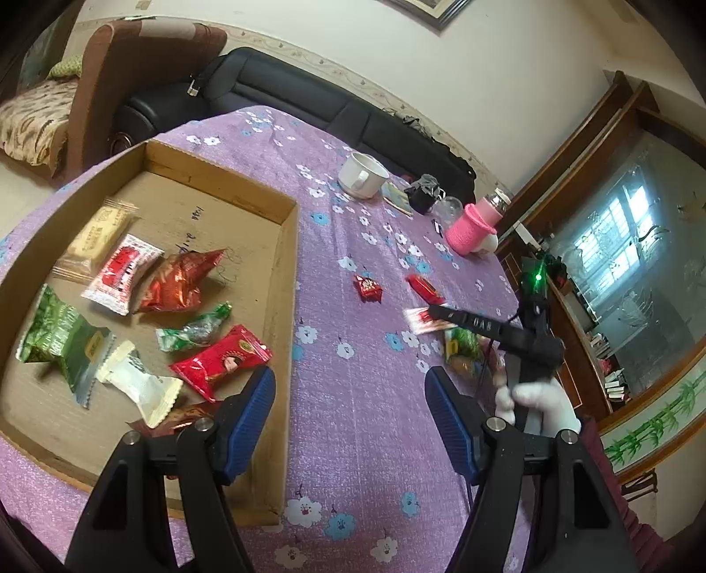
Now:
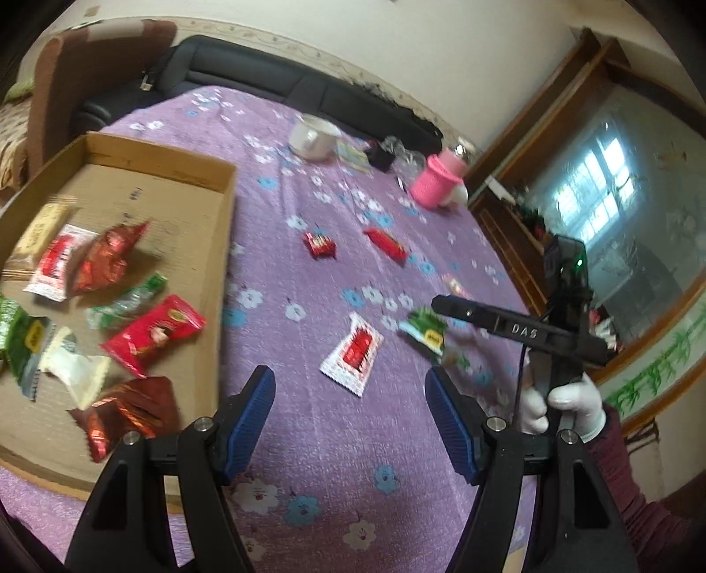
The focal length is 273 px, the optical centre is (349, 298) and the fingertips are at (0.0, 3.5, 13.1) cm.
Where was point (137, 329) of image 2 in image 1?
[209, 356]
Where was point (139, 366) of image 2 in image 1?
[209, 391]
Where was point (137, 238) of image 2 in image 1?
[210, 266]
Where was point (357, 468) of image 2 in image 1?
[387, 492]
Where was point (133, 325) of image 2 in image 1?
[206, 352]
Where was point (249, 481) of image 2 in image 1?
[298, 498]
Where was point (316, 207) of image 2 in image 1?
[364, 249]
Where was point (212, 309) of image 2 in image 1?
[283, 345]
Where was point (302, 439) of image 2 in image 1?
[346, 464]
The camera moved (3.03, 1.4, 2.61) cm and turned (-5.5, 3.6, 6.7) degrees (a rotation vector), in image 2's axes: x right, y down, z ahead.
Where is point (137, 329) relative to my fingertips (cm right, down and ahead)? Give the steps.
Match in image 1: (209, 356)
Lens distortion: too large to triangulate
Depth ≈ 12.0 cm
Right of the camera ≈ -12.2 cm
Down from the camera ≈ 1.8 cm
From the fingertips = (right, down, depth) - fingertips = (-12.2, 1.8, 12.0) - (0.0, 3.5, 13.1) = (-12.2, -1.7, -1.1) cm
If I closed now, would that point be between the fingertips? no
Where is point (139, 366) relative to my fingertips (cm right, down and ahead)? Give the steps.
Match in image 1: (209, 391)
Lens distortion: too large to triangulate
Depth ≈ 11.4 cm
Right of the camera ≈ -11.7 cm
Down from the camera ≈ 3.8 cm
From the fingertips = (right, down, depth) - fingertips = (-11.7, 3.8, 11.4) - (0.0, 3.5, 13.1) = (-11.7, 0.3, -1.7) cm
If I closed now, would that point be between the fingertips? no
